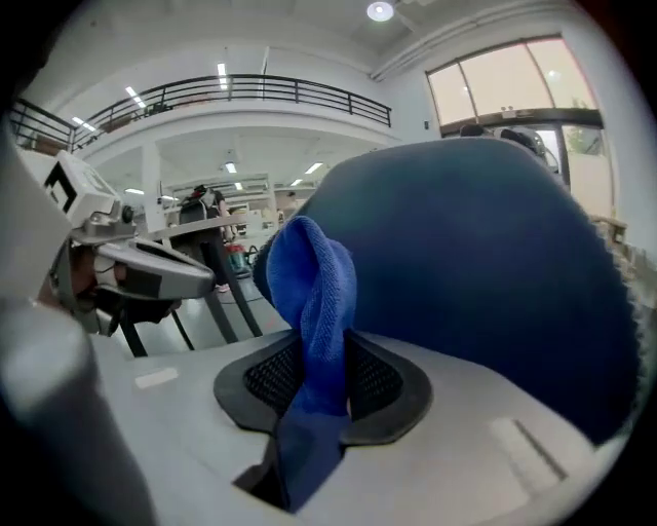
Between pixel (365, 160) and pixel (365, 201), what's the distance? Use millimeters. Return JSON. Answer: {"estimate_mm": 63}
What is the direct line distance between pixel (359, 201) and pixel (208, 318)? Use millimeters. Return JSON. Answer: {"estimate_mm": 1544}
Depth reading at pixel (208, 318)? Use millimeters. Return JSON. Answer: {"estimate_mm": 1110}
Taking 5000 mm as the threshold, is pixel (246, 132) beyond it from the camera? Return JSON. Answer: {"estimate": false}
